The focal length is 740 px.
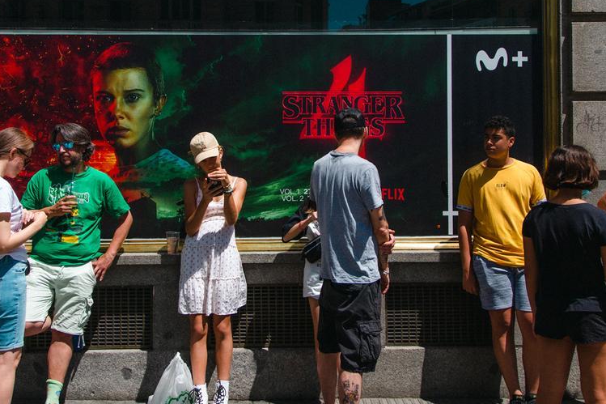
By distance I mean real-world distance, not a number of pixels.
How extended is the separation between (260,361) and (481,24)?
3.31 m

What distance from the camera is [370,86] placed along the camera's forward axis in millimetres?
6214

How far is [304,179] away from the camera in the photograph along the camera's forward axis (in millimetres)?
6246

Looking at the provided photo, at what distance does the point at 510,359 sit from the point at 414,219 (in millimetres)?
1360

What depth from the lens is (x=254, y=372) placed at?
5.95m

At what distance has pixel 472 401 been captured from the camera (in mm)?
5959

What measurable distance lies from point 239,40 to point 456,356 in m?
3.12

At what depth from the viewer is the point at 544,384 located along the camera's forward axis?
4279 mm

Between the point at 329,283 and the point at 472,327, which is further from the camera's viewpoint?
the point at 472,327

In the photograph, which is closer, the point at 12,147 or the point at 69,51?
the point at 12,147

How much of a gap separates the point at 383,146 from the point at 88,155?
2399 millimetres

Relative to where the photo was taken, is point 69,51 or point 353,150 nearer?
point 353,150

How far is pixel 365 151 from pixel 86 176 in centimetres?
227

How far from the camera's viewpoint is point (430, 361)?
6041 mm

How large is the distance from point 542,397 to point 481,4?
334cm

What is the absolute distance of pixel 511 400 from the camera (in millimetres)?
5483

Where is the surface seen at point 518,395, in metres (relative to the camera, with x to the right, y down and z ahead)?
(1.54, 1.38, 5.47)

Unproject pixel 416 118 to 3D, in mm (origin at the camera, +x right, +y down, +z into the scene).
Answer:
(950, -702, 6247)

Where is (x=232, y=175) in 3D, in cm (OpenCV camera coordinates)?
(-59, -22, 620)

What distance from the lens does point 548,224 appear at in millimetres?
4092

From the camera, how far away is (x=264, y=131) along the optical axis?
6.19 meters
